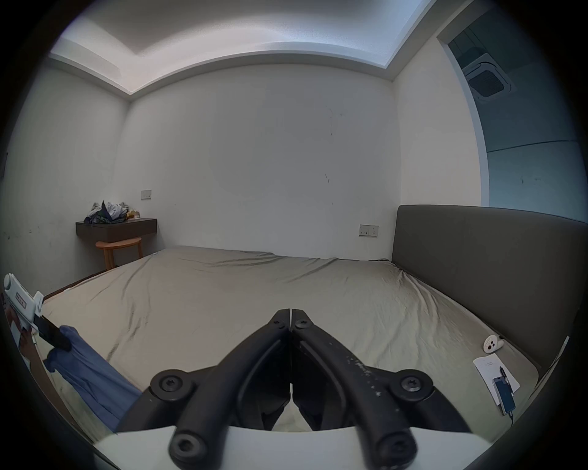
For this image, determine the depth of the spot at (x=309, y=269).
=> 1.147m.
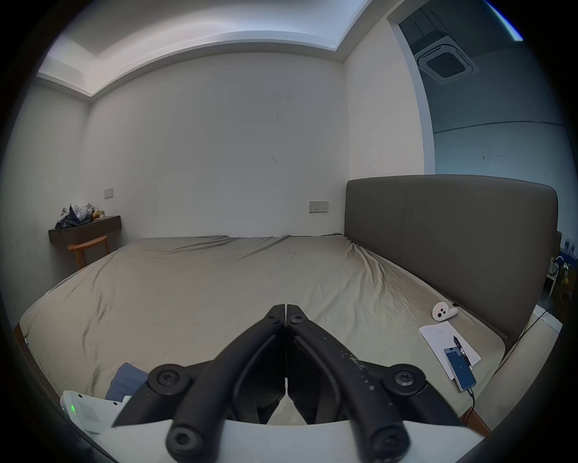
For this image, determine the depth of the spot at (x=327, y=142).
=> 1.361m.
